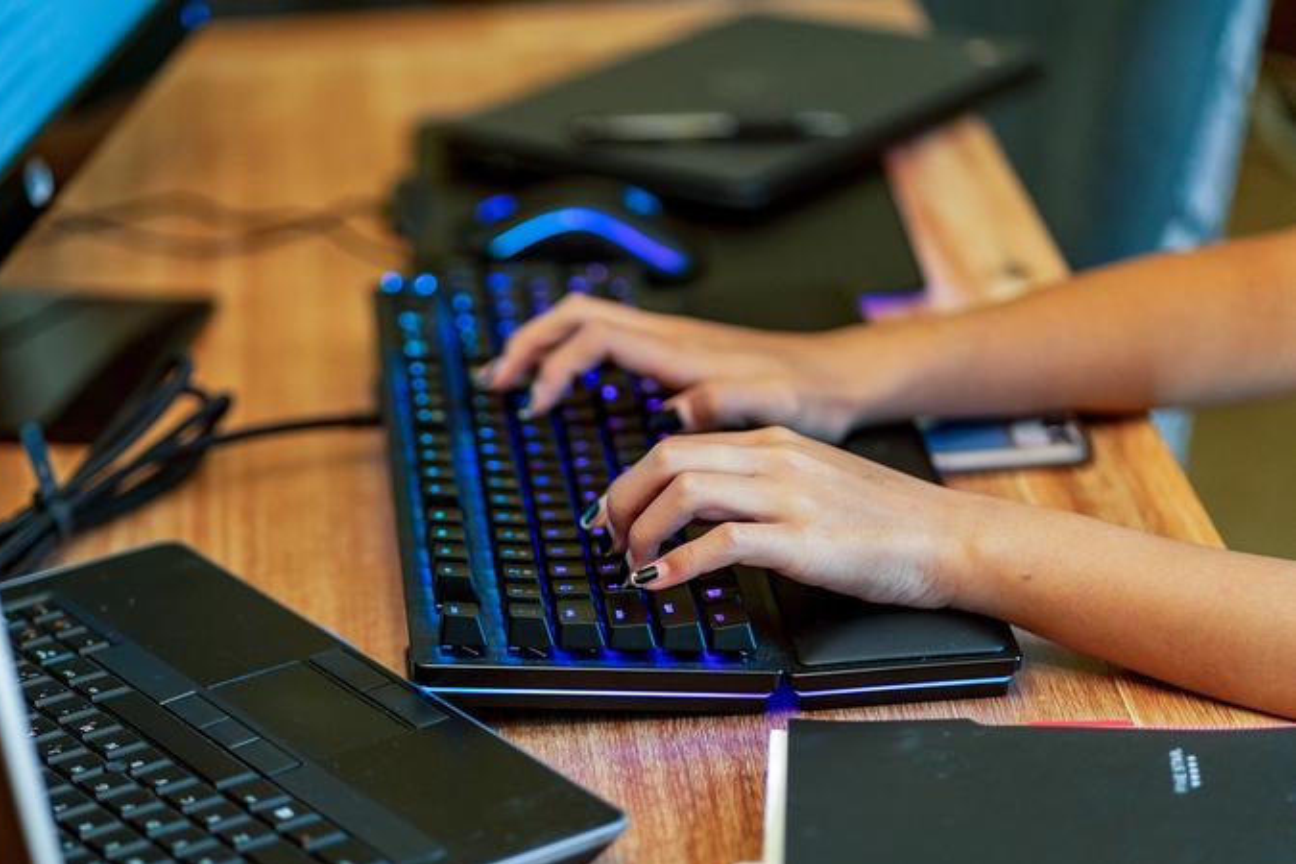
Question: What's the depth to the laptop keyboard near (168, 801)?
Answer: 1.073m

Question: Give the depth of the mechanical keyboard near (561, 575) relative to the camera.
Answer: 1.192m

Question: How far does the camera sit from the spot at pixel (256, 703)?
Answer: 1.133m

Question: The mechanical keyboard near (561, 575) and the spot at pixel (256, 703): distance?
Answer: 0.140m

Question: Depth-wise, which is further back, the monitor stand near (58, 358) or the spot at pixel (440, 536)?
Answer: the monitor stand near (58, 358)

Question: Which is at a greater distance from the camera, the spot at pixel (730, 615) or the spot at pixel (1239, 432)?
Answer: the spot at pixel (1239, 432)

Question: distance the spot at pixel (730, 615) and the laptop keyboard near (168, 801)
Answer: 0.238m

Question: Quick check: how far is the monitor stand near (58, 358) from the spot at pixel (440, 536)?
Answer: 0.335m

